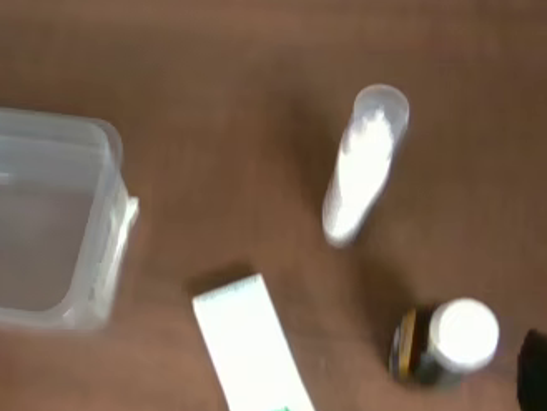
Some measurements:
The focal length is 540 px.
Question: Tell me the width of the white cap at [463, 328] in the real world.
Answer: I'd estimate 33 millimetres.

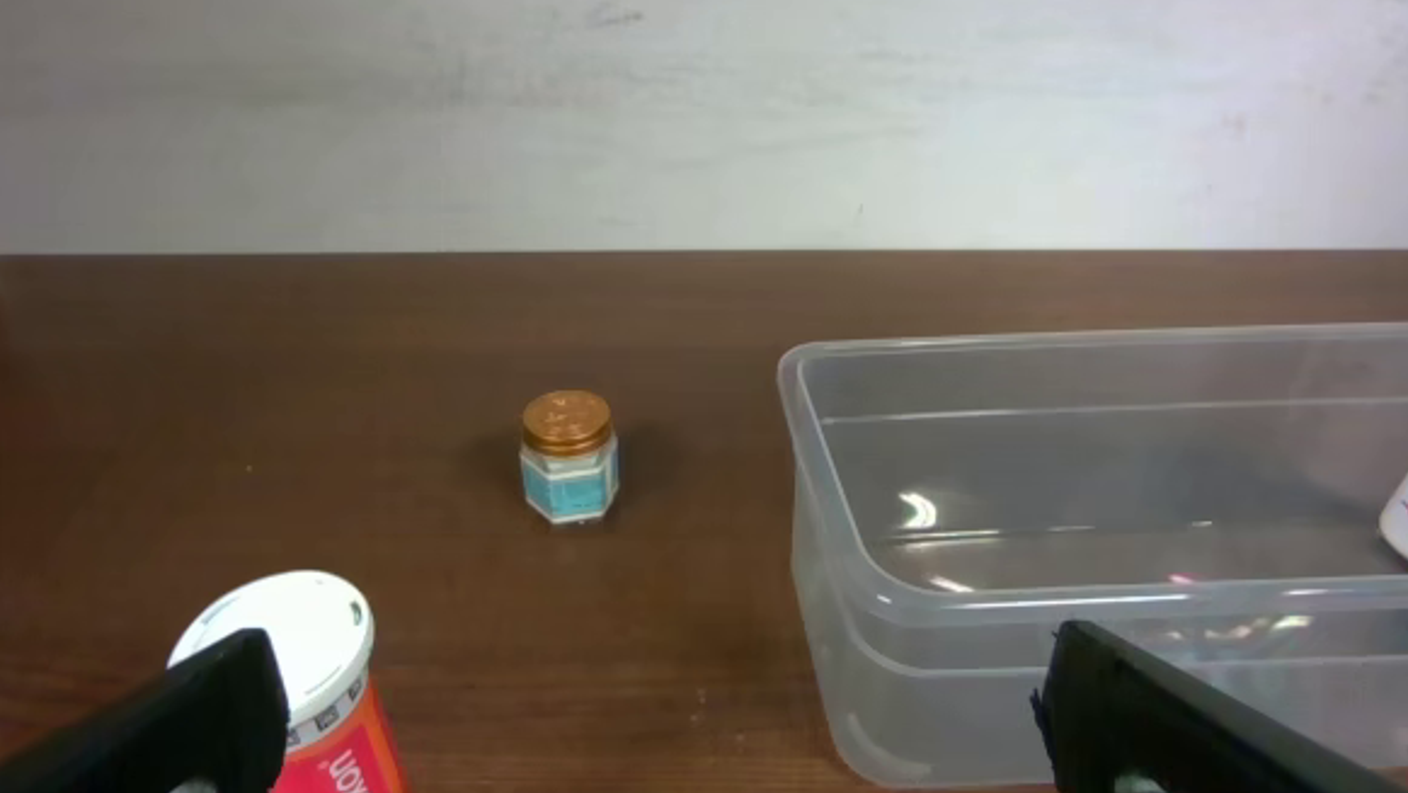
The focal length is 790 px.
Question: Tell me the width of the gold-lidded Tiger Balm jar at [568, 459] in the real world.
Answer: I'd estimate 41 millimetres.

